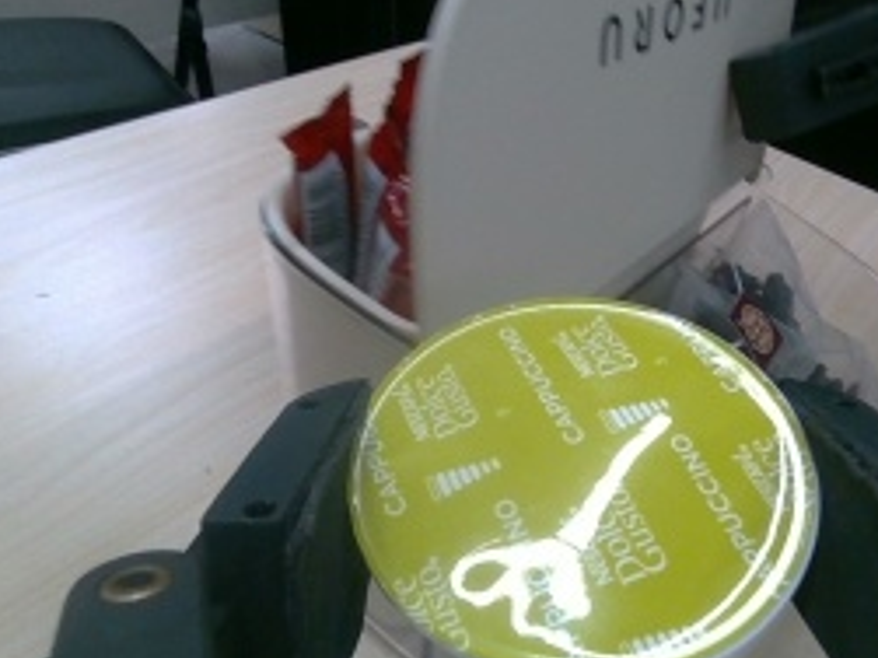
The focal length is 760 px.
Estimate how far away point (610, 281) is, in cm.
19.8
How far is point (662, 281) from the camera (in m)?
0.23
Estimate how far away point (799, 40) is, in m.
0.19
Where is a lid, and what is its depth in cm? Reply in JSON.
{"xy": [582, 498], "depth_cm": 8.1}
